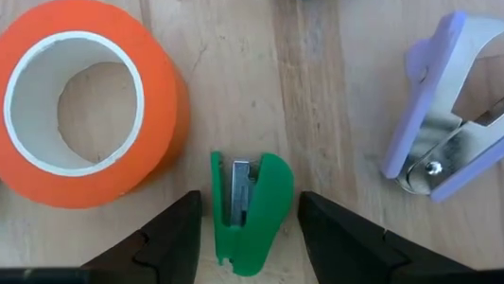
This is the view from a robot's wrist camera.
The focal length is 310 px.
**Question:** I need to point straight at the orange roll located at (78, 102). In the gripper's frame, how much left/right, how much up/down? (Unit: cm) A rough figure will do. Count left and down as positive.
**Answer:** 6, -3

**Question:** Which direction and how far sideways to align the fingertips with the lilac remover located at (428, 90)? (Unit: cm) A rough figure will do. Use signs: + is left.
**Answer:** -5

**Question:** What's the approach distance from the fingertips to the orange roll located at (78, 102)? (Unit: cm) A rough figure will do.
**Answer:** 1

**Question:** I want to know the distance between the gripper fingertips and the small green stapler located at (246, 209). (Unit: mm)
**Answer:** 8

